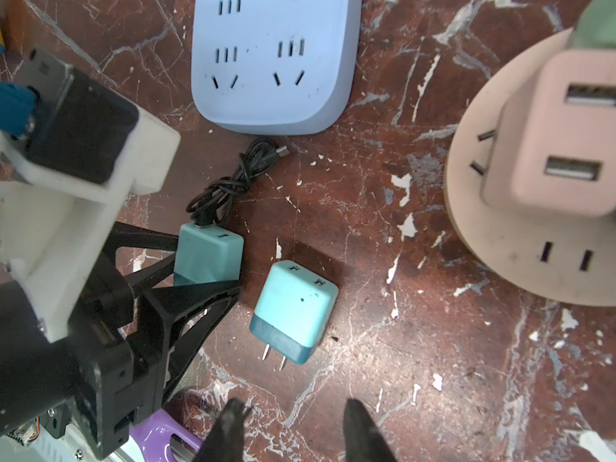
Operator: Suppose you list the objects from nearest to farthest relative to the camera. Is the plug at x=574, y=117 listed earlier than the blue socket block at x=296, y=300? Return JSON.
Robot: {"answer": "yes"}
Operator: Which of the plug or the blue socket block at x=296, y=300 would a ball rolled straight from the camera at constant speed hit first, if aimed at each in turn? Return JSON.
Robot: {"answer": "the plug"}
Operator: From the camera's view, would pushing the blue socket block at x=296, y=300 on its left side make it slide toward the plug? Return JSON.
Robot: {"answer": "yes"}
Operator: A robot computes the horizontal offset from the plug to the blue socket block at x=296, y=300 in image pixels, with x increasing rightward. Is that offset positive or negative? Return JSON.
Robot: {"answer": "negative"}
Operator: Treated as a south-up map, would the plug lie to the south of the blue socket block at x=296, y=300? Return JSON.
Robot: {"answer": "yes"}
